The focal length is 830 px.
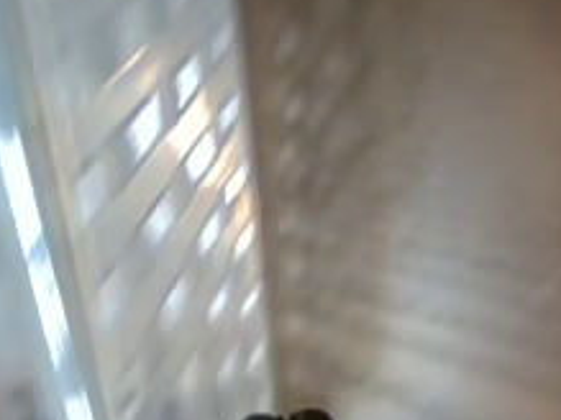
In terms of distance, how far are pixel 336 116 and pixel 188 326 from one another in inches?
2.54

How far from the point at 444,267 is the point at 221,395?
0.212 feet

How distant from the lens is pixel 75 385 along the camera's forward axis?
8.23 inches

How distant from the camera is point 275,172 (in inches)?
6.69

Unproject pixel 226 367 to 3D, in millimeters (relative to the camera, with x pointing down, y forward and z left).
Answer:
(37, 197, 13)

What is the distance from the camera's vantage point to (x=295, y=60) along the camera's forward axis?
0.16m

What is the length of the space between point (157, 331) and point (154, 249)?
22mm

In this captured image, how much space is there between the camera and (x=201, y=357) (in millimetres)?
197

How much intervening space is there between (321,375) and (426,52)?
0.08 m

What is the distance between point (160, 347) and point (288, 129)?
0.217ft

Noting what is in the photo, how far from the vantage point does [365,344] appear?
18.4 centimetres

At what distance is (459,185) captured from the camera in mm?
162

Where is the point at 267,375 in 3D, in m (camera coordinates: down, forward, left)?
(0.038, 0.195, 0.003)

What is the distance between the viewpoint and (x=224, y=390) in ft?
0.66

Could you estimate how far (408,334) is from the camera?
180 millimetres

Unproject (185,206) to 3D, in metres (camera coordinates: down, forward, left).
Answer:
(-0.001, 0.181, 0.021)

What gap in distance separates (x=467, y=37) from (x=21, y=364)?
0.448ft

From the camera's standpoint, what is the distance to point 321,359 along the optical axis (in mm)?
189
